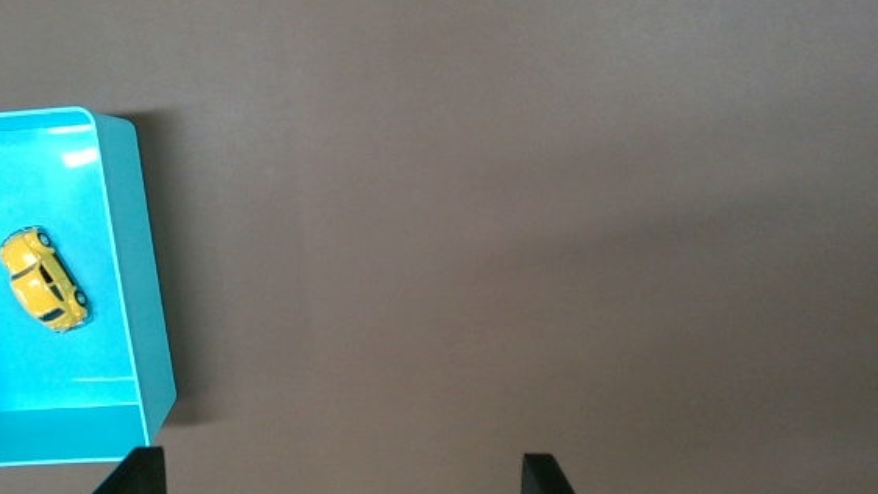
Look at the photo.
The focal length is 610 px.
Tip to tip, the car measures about 4.3 inches.
